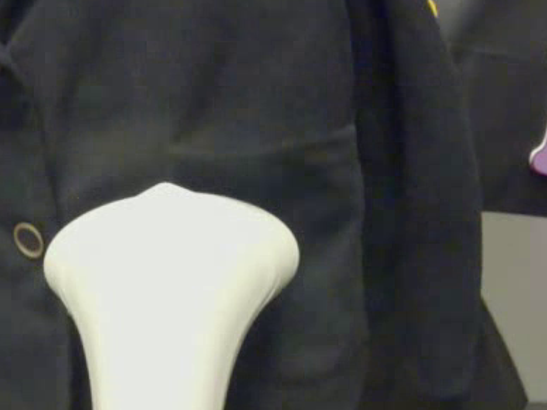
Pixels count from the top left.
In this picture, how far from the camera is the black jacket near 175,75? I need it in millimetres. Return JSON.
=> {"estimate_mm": 209}
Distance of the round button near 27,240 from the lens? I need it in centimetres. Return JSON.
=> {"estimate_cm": 22.4}
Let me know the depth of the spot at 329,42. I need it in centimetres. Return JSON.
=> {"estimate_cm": 22.0}
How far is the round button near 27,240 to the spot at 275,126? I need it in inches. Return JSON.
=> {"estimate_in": 5.9}
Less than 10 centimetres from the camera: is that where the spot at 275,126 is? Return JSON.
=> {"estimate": false}
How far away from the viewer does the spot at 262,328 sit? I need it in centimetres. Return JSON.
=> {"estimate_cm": 21.7}
